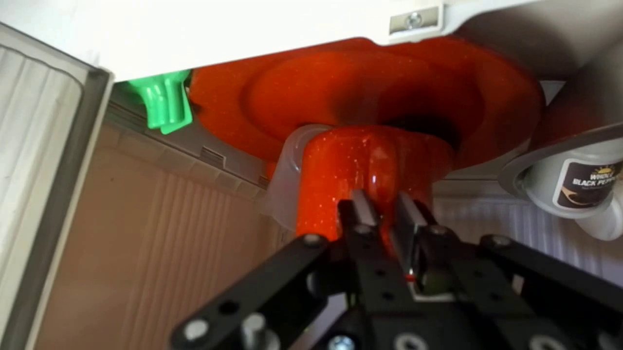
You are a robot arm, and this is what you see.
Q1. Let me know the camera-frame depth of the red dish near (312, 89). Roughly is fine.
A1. 27cm.

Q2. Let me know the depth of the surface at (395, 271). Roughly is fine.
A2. 10cm.

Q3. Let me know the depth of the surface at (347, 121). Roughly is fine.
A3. 31cm.

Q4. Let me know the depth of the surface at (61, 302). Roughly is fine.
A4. 24cm.

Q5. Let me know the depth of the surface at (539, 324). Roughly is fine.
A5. 8cm.

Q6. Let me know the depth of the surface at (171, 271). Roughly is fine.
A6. 33cm.

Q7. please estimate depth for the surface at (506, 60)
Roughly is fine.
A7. 19cm.

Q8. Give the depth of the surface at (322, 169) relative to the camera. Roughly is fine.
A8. 18cm.

